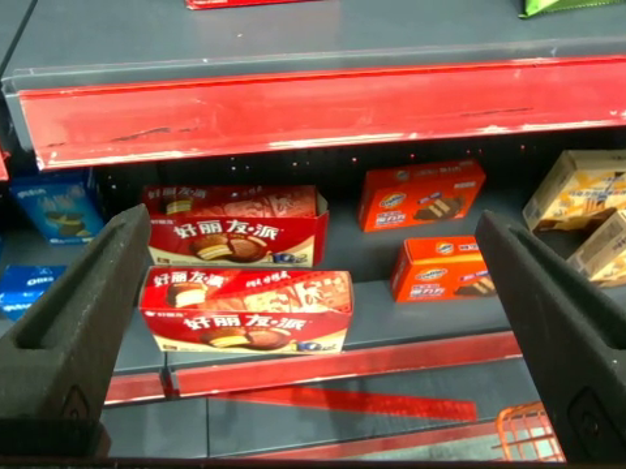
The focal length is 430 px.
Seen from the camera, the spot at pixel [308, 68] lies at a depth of 24 centimetres.
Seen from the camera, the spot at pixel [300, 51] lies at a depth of 23 centimetres.
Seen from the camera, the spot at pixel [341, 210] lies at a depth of 62 centimetres.
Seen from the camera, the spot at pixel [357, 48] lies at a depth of 24 centimetres.
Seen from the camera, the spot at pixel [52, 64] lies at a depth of 22 centimetres.
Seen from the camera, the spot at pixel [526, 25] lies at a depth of 26 centimetres.
